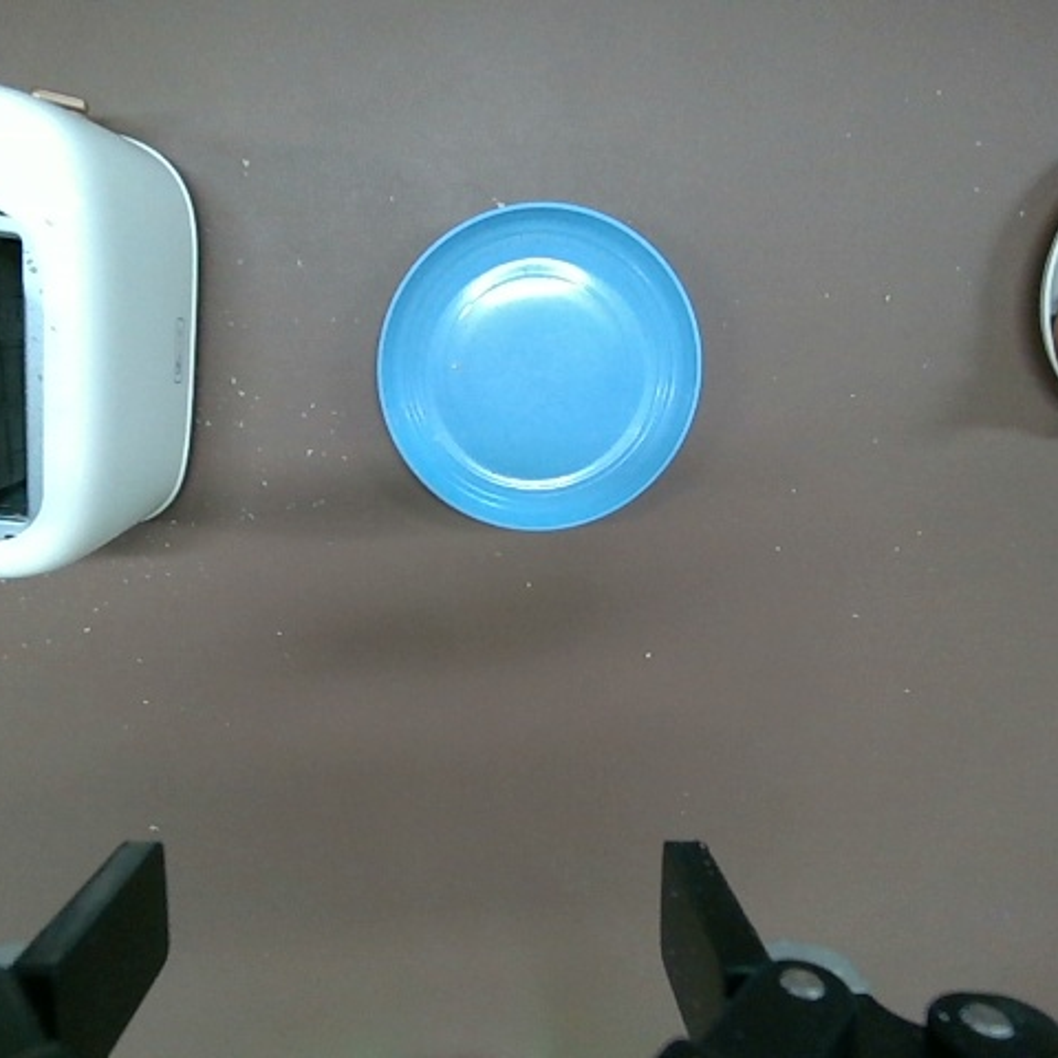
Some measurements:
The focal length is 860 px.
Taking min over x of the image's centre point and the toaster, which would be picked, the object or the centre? the object
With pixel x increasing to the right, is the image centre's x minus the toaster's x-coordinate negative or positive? positive
